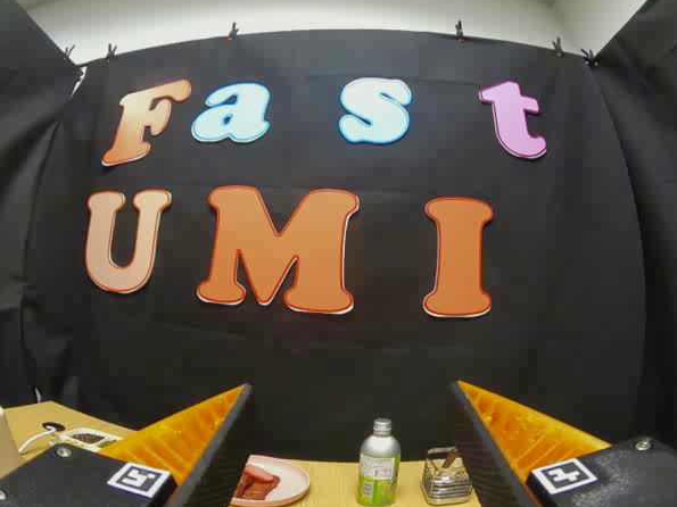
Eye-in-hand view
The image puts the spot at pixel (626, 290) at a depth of 69 cm.
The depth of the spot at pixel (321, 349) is 78 cm.
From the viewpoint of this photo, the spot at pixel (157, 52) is 104 cm away.
